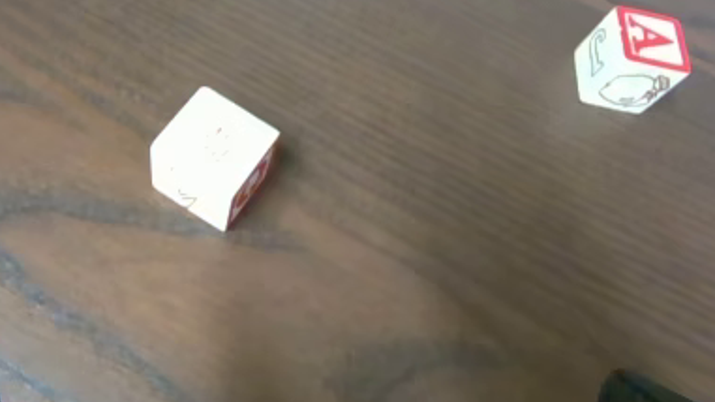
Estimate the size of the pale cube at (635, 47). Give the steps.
Physical span ≈ 4.2 cm
Edge pixels: (623, 111), (643, 10)
Apparent span = √((643 - 623)² + (111 - 10)²) = 103 px
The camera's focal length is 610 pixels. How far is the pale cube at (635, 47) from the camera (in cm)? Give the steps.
Distance = focal length × physical span / apparent span = 610 × 4.2 / 103 = 24.9 cm
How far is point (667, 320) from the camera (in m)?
0.223
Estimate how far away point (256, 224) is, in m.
0.212
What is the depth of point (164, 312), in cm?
19.3
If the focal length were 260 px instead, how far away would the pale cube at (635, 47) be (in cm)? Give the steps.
Distance = focal length × physical span / apparent span = 260 × 4.2 / 103 = 10.6 cm
